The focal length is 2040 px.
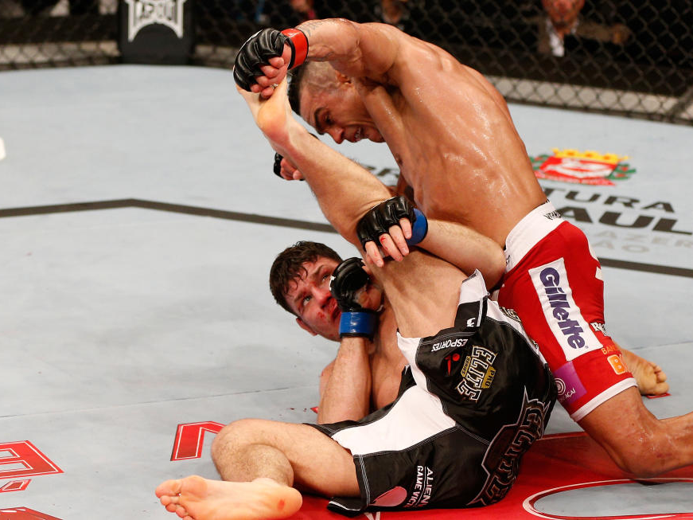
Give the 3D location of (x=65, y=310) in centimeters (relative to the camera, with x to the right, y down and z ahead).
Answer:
(-91, 16, 658)

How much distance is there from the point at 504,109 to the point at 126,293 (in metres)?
2.12

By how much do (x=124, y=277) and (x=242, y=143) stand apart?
331 cm

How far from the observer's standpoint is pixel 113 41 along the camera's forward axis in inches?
549

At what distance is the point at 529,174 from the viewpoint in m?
5.05

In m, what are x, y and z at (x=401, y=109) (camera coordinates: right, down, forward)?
(0.14, -0.37, 5.08)

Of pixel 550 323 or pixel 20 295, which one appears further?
pixel 20 295

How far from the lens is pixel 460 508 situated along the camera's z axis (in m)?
4.43

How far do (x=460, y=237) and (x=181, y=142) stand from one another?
5882 millimetres

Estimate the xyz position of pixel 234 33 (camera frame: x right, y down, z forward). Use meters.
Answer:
(-0.75, -1.52, 13.73)

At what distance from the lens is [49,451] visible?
4.92 m

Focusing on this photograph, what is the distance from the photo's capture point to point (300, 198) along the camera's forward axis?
879 cm

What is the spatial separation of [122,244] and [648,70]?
16.3 ft

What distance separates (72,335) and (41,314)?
0.31 m

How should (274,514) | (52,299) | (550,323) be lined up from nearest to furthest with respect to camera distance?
(274,514) < (550,323) < (52,299)

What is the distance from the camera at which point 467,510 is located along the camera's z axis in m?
4.42

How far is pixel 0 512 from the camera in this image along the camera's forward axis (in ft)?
14.3

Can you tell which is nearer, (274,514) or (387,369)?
(274,514)

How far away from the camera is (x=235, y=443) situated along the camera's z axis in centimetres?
443

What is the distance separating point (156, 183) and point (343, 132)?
12.3 ft

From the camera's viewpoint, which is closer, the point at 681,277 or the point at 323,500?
the point at 323,500

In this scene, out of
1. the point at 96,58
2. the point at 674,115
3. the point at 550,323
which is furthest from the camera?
the point at 96,58

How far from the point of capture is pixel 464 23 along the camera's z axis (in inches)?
486
